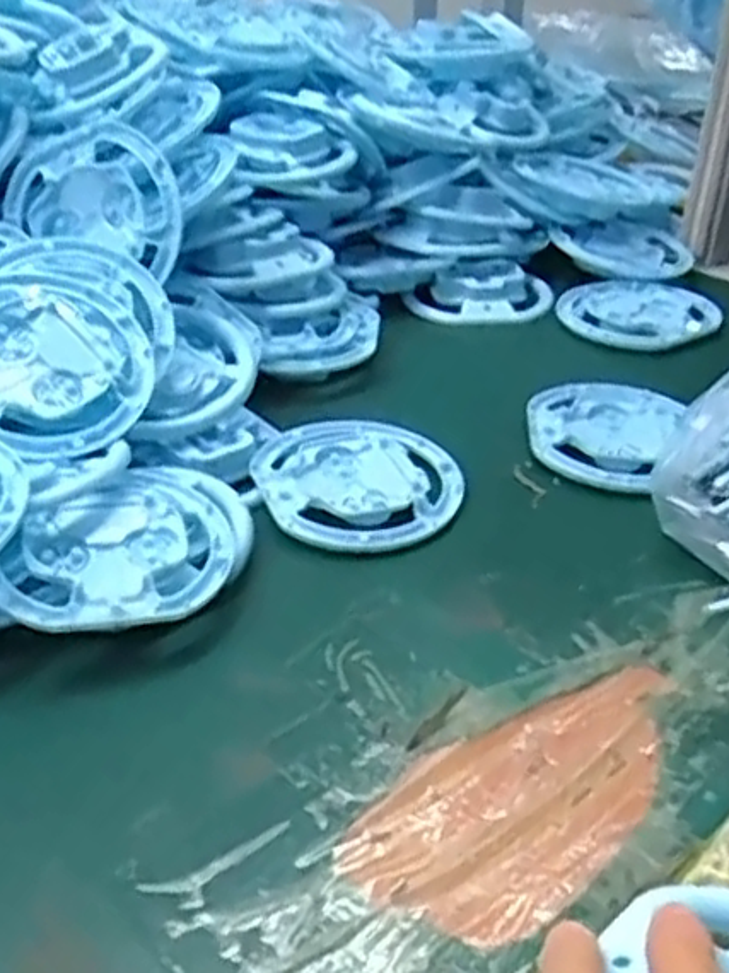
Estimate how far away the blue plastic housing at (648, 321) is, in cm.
67.7
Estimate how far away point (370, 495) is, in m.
0.504
